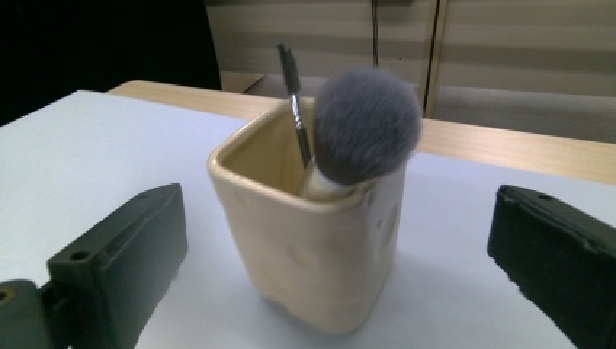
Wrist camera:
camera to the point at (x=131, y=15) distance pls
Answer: 40.0 in or so.
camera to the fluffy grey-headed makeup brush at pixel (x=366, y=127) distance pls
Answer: 3.4 in or so.
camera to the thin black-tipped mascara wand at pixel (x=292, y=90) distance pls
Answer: 7.4 in or so.
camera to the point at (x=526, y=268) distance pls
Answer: 3.1 in or so.
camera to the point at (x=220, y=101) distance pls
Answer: 20.0 in or so.
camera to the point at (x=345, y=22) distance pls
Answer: 52.5 in or so.
